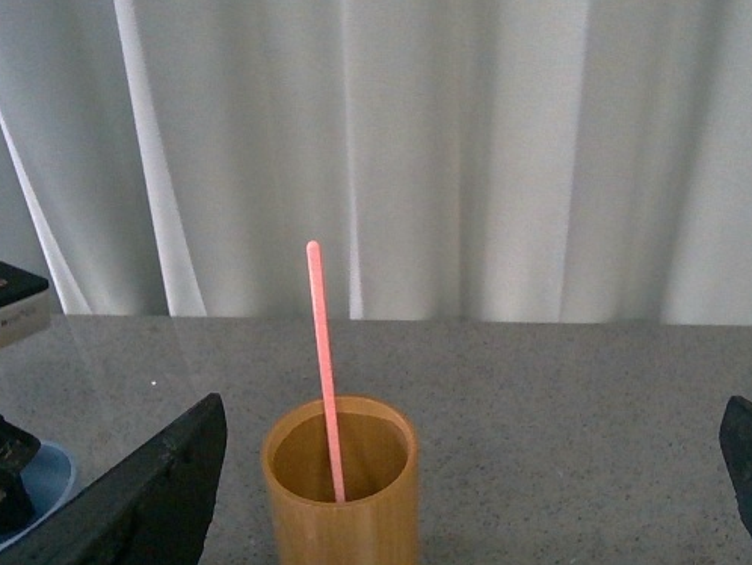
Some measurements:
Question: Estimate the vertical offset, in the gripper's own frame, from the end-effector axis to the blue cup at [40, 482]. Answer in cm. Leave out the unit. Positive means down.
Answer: 20.5

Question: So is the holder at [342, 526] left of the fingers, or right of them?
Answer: left

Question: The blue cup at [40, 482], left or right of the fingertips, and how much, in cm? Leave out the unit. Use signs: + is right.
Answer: -22.3

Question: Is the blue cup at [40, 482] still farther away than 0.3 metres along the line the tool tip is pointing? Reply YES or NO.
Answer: NO

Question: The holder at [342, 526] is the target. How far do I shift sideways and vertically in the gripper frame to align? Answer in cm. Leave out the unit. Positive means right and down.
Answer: [-4.2, 17.5]

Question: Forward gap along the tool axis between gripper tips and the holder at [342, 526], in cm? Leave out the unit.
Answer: 11.1

